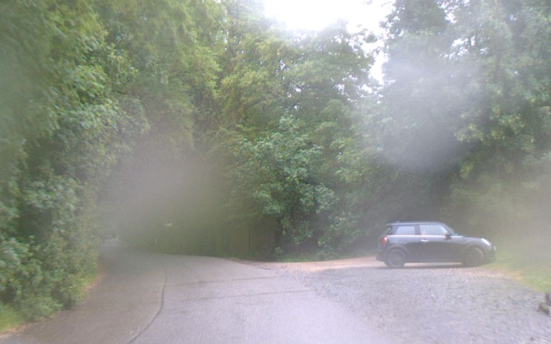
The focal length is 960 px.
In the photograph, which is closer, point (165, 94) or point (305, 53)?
point (165, 94)

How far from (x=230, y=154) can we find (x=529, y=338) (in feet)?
120

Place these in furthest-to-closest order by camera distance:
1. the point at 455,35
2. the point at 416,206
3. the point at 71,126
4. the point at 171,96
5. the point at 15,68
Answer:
the point at 416,206, the point at 455,35, the point at 171,96, the point at 71,126, the point at 15,68

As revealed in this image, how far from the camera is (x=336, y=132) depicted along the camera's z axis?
43.5m

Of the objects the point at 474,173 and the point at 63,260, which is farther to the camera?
the point at 474,173

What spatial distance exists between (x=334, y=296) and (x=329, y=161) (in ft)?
79.8

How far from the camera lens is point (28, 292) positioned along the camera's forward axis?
17672 mm

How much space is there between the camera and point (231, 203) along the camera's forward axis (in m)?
46.5

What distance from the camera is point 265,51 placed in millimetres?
47019

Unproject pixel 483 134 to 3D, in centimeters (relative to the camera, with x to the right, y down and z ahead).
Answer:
(756, -132, 3483)

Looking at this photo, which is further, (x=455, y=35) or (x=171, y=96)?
(x=455, y=35)

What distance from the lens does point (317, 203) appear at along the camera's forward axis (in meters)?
47.1

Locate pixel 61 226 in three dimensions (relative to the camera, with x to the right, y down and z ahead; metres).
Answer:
(-3.73, 0.92, 17.06)

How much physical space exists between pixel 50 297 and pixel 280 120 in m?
28.6

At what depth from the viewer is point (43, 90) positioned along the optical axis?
48.5 feet

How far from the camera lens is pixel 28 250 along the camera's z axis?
1527 centimetres

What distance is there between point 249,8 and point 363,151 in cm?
1235

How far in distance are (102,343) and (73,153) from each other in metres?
7.55

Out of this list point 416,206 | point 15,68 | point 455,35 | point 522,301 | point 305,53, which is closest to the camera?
point 15,68

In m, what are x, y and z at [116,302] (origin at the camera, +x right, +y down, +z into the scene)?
(-3.61, 2.84, 22.08)

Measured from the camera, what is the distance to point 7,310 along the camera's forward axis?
1633cm

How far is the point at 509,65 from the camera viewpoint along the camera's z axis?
113 ft

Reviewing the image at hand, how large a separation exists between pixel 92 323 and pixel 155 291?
25.8 feet
